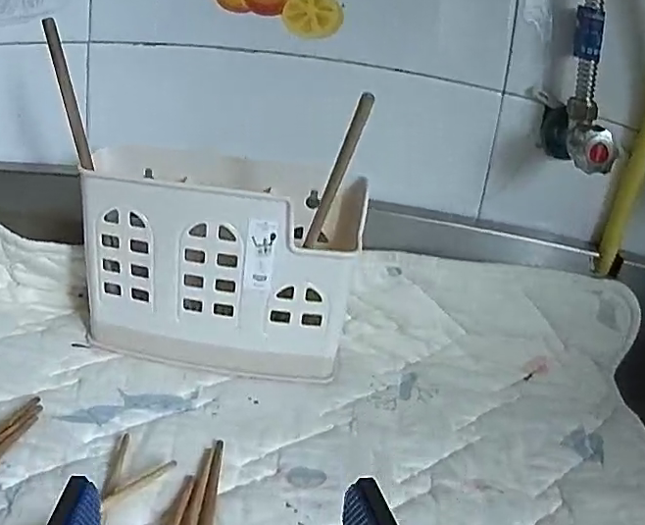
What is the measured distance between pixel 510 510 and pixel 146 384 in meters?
0.26

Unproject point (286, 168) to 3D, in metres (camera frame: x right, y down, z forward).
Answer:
(-0.025, -0.068, 0.434)

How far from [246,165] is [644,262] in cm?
35.1

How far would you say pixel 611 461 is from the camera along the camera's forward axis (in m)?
0.40

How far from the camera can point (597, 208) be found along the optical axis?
0.49 m

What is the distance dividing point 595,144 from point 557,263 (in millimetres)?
119

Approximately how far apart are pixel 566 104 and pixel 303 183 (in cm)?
22.7

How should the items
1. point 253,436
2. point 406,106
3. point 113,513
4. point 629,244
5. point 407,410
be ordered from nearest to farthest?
point 113,513, point 253,436, point 407,410, point 406,106, point 629,244

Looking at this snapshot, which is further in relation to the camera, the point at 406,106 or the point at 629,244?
the point at 629,244

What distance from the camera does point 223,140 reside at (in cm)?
47.5

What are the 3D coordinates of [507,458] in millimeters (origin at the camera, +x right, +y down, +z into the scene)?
(132, 130, 390)

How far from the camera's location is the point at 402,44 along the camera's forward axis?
0.44 meters

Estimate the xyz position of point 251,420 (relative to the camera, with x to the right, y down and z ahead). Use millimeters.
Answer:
(-46, 104, 386)

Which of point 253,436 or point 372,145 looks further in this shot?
point 372,145

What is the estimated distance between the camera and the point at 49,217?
467mm

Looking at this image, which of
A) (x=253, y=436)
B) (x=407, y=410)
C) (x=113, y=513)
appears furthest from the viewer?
(x=407, y=410)

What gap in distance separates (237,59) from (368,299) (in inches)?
8.42

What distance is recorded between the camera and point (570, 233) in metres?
0.50

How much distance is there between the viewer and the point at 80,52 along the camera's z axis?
17.44 inches

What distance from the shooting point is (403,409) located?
0.42 m

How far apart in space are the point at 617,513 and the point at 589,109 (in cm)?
28.5

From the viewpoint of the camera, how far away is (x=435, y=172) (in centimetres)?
48.3

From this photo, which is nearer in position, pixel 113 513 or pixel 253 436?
pixel 113 513
